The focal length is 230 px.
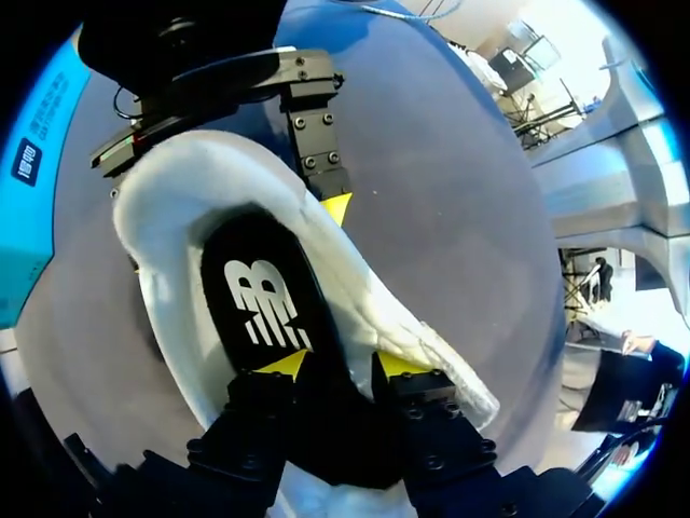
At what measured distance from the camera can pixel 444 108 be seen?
20.2 cm

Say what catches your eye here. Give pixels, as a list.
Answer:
- black insole (260, 292)

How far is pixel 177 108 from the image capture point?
59mm

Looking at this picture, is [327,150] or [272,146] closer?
[327,150]

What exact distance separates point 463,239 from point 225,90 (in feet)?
0.690

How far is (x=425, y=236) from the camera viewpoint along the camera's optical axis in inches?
7.10

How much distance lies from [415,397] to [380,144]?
18.6 cm

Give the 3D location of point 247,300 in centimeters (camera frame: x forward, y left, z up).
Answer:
(10.8, 4.8, -1.8)

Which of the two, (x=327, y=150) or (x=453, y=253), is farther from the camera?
(x=453, y=253)

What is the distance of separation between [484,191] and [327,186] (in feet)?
0.647

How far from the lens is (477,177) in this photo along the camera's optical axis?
0.204 meters

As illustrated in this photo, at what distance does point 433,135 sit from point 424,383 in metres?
0.222

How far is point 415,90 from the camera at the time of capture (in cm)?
19.4

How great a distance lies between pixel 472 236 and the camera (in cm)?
19.5

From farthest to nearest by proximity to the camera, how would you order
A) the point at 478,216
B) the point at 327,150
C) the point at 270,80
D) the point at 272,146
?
the point at 478,216
the point at 272,146
the point at 327,150
the point at 270,80

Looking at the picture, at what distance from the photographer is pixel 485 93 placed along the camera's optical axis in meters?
0.236

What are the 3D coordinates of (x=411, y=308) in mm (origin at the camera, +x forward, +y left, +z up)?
(174, -54, -35)

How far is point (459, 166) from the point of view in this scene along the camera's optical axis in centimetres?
19.8
